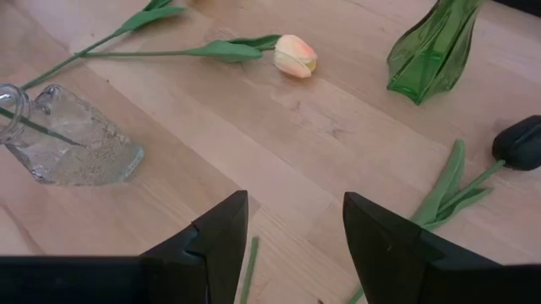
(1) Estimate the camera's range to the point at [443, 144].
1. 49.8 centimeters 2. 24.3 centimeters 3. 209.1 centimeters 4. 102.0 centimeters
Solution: 2. 24.3 centimeters
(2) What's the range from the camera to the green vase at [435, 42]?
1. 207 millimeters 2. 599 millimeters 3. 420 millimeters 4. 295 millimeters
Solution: 1. 207 millimeters
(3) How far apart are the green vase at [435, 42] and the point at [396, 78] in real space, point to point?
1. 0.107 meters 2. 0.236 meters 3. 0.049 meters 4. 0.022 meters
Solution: 3. 0.049 meters
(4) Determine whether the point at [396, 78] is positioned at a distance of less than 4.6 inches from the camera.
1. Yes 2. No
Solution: 2. No
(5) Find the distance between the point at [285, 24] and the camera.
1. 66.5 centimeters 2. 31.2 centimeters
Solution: 2. 31.2 centimeters
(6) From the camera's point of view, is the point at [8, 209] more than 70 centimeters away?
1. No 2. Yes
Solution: 1. No
